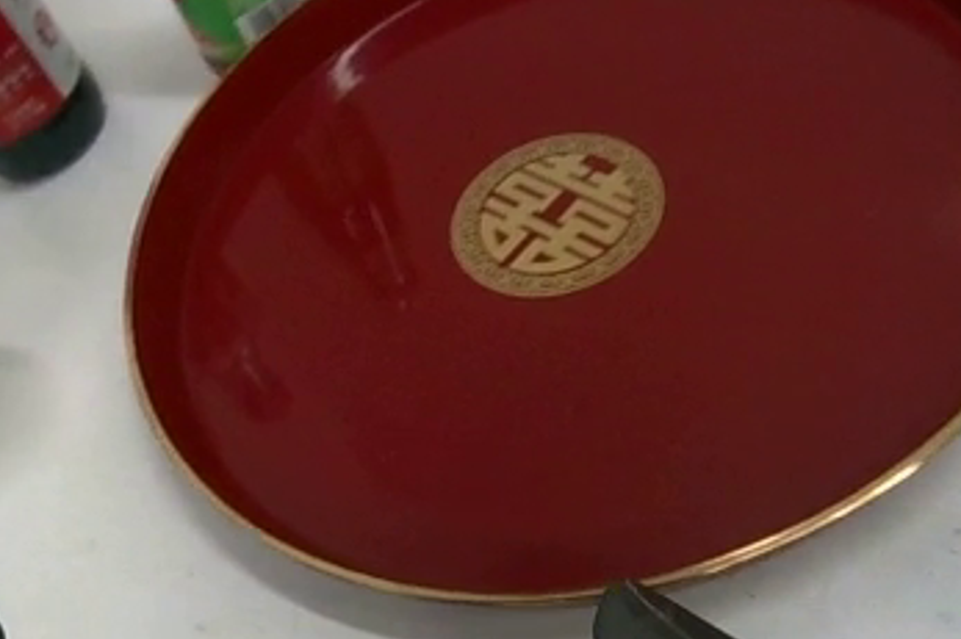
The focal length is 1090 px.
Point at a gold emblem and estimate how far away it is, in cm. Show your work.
Position in the image: (569, 206)
Edges: (460, 263), (654, 167)
Size in pixels = sqrt((654 - 460)^2 + (263 - 167)^2) = 216 px
Physical size: about 7.1 cm
Distance = focal length * physical size / size in pixels = 1090 * 7.1 / 216 = 35.8 cm
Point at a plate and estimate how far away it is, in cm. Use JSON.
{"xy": [624, 225], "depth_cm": 35.3}
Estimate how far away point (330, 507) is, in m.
0.338
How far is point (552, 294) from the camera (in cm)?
35.1
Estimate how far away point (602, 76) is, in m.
0.390
